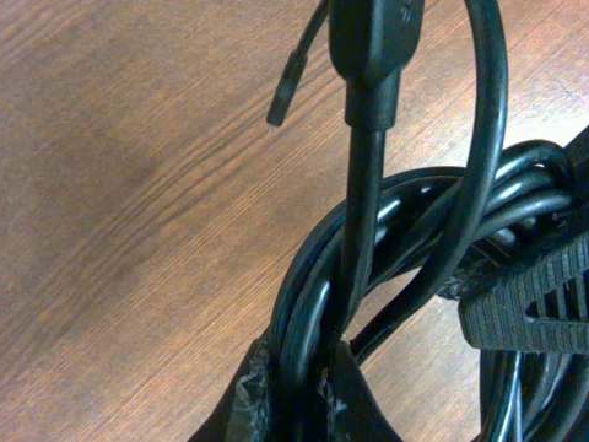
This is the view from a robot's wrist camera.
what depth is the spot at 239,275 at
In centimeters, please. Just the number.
28.9

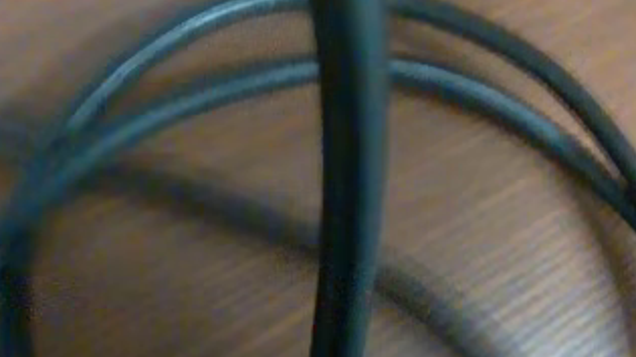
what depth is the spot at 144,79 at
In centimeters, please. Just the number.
12.4

